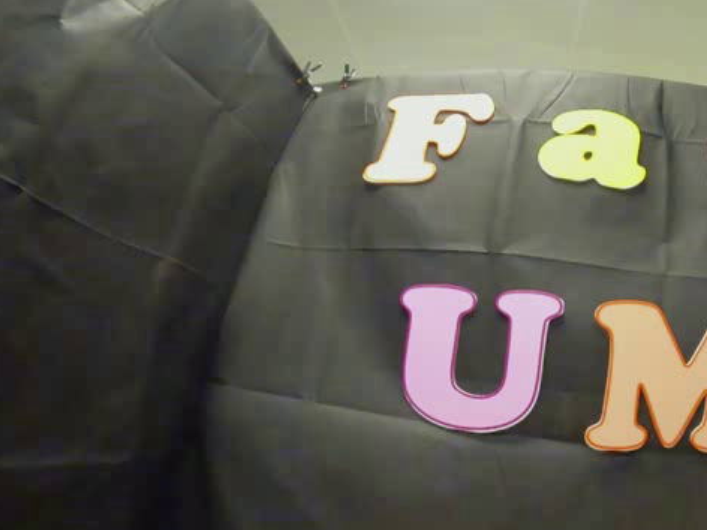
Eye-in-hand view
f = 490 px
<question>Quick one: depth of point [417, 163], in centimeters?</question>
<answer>107.2</answer>
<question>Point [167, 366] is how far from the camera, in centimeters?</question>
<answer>82.2</answer>
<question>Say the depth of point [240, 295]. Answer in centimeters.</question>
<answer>105.7</answer>
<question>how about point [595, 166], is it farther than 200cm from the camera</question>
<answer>No</answer>
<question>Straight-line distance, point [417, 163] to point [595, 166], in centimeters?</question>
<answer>39.4</answer>
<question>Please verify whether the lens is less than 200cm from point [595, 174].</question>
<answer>Yes</answer>
